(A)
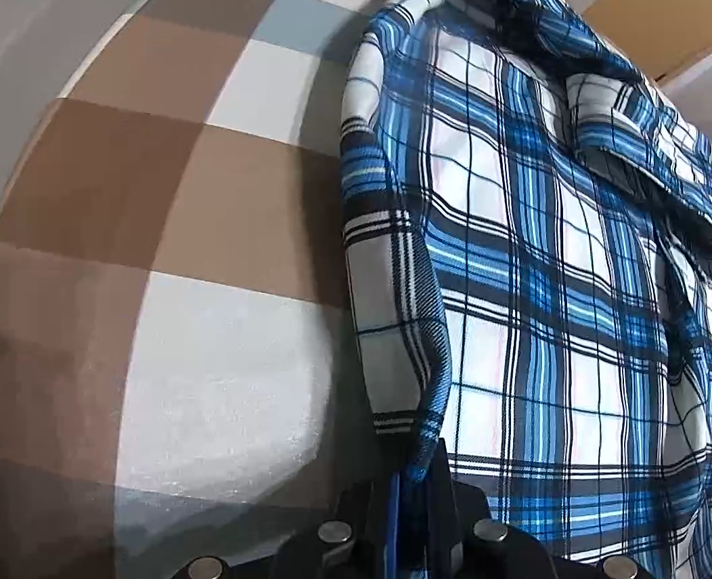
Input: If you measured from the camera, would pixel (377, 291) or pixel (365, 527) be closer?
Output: pixel (365, 527)
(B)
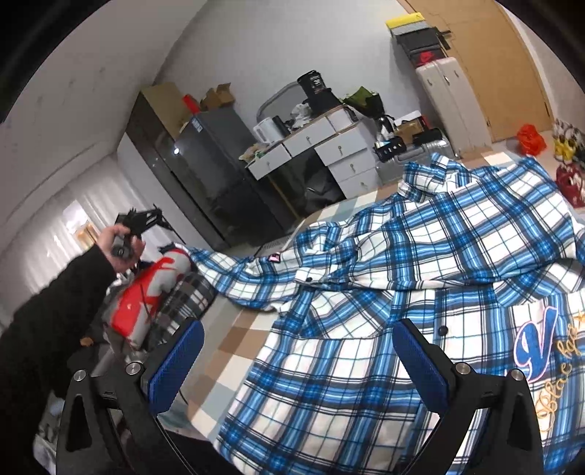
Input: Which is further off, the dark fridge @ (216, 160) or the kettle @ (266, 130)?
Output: the dark fridge
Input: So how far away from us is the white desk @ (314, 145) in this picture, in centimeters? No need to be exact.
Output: 150 centimetres
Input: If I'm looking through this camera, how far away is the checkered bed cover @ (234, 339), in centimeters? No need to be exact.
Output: 42 centimetres
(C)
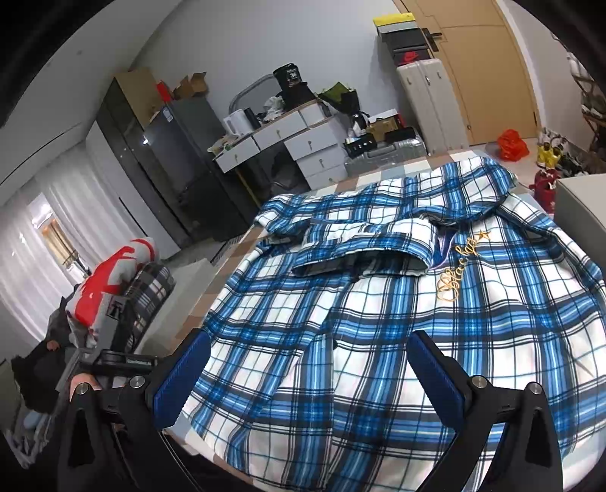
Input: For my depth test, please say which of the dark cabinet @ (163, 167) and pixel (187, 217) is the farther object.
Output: pixel (187, 217)
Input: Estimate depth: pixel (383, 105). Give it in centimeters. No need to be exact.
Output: 148 centimetres
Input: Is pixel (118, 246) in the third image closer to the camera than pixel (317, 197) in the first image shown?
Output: nope
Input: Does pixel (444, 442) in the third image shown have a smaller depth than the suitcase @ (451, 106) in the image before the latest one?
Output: yep
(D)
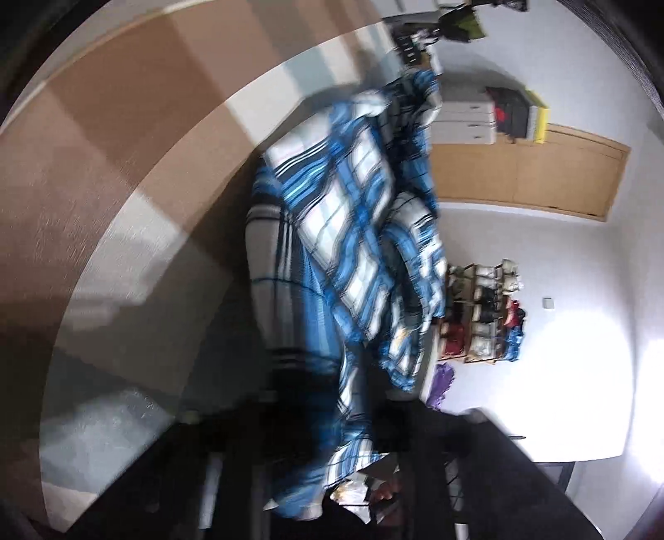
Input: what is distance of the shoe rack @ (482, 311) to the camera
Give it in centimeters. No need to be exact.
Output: 156 centimetres
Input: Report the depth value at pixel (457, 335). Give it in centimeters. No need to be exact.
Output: 161 centimetres
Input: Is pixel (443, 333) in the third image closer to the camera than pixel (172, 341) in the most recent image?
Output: nope
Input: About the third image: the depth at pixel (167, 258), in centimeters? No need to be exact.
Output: 285 centimetres
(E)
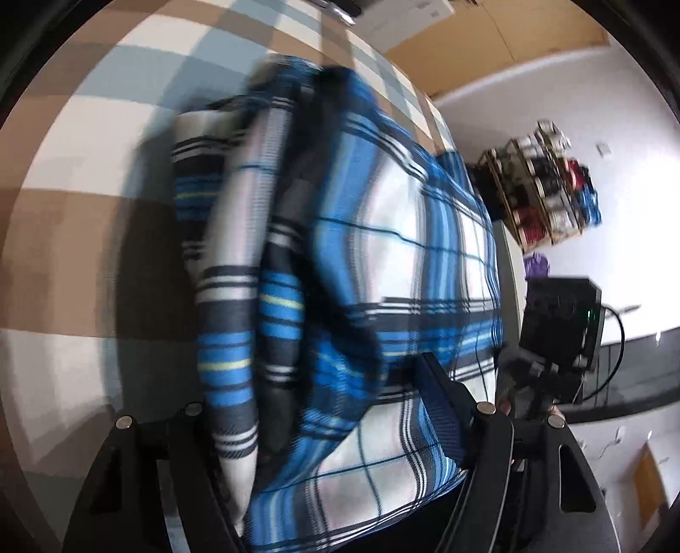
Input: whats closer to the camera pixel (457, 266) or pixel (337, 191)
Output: pixel (337, 191)
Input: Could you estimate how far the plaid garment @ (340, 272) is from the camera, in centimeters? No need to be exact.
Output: 9 centimetres
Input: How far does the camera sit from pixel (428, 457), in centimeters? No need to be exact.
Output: 12 centimetres
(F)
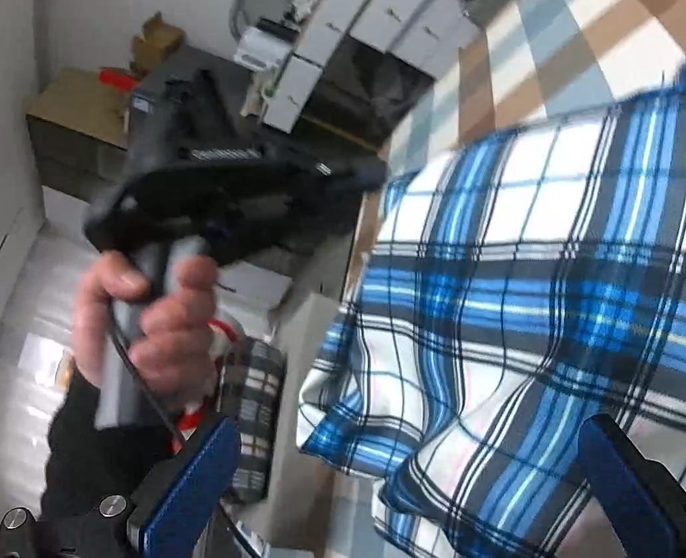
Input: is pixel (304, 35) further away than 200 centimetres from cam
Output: nope
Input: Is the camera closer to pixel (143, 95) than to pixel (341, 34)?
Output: nope
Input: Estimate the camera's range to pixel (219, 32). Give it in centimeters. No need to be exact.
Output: 187 centimetres
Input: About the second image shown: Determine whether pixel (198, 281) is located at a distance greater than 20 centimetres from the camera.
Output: yep
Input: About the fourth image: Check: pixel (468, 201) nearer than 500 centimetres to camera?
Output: yep
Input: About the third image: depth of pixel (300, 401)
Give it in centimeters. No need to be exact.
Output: 20 centimetres
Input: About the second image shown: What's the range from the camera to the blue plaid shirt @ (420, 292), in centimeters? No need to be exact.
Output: 26 centimetres
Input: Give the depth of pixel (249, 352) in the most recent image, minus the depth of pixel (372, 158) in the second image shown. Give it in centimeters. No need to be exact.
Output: -82 centimetres
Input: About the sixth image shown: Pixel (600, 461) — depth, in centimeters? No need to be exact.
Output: 8 centimetres
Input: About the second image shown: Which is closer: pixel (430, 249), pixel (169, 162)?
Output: pixel (430, 249)
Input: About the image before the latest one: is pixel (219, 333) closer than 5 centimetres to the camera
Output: nope
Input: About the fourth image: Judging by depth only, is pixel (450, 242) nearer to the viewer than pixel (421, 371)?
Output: nope
